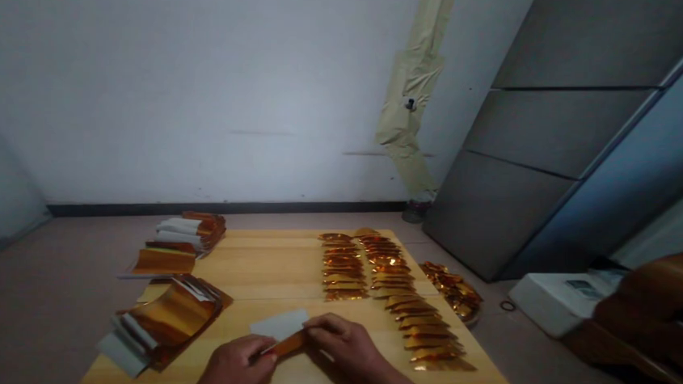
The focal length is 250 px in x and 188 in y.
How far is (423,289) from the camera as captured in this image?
54.3 cm

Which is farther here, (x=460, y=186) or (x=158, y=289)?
(x=460, y=186)

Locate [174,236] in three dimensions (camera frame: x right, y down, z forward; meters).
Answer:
(-0.378, 0.132, 0.525)

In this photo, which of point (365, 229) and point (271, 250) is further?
point (365, 229)

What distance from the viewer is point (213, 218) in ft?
2.064

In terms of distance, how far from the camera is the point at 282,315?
421 millimetres

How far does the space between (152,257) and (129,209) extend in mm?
1462

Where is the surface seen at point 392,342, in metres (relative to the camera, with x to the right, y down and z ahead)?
(0.084, 0.329, 0.403)

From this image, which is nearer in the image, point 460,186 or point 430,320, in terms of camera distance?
point 430,320

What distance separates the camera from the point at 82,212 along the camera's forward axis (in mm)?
1496

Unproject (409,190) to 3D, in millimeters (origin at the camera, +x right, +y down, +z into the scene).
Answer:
(475, -7, 1906)

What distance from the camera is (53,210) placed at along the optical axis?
1458mm

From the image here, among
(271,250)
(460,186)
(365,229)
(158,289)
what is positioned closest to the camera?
(158,289)

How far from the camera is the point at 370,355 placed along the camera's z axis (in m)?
0.312

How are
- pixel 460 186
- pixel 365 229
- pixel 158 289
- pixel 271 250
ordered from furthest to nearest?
pixel 460 186
pixel 365 229
pixel 271 250
pixel 158 289

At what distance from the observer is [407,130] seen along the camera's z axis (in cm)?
167.2

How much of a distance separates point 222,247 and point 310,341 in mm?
381

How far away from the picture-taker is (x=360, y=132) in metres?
1.601

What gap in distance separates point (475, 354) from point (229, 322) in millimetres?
408

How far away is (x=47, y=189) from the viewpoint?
131.4 cm

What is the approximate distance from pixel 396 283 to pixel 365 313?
124 mm

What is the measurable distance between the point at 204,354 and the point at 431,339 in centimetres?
36.6

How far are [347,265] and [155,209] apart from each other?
1733mm
